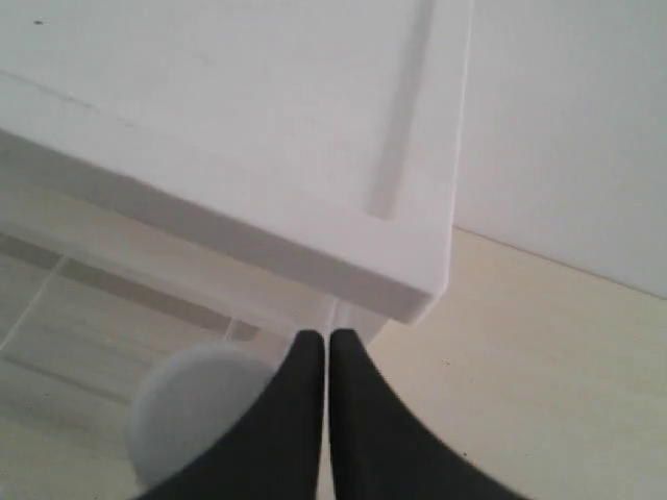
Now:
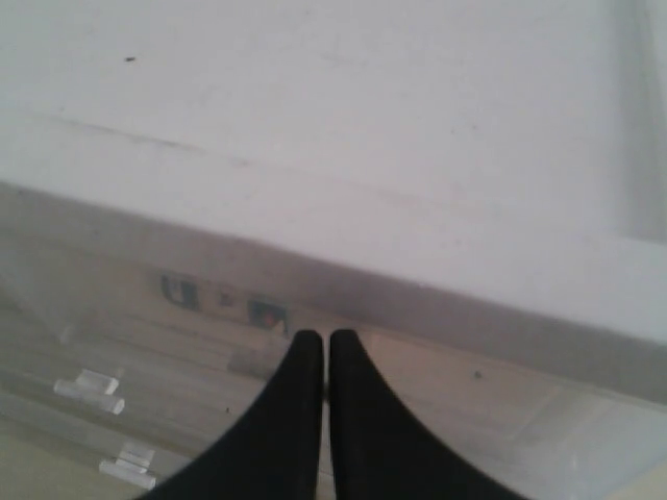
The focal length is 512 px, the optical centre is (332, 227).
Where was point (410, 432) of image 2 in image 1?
on the gripper
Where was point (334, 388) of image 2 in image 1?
on the gripper
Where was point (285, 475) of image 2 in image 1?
on the gripper
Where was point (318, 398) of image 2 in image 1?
on the gripper
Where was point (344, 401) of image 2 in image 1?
on the gripper
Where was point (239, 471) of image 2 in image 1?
on the gripper
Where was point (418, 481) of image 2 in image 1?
on the gripper
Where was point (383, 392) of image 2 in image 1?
on the gripper
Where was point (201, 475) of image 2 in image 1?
on the gripper
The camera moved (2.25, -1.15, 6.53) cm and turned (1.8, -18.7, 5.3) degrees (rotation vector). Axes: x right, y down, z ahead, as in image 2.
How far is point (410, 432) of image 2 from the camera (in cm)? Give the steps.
Match in image 1: it moves with the camera, so can't triangulate
Depth by eye: about 7.6 cm
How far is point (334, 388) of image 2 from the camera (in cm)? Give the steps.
Match in image 1: it moves with the camera, so can't triangulate
Depth by eye: about 9.4 cm
